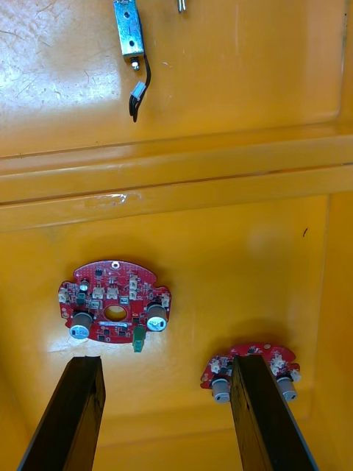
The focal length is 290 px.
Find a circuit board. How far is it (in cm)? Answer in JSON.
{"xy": [95, 290], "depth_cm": 22.8}
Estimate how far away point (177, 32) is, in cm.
18.7
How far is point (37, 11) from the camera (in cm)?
17.9
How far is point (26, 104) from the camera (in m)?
0.196
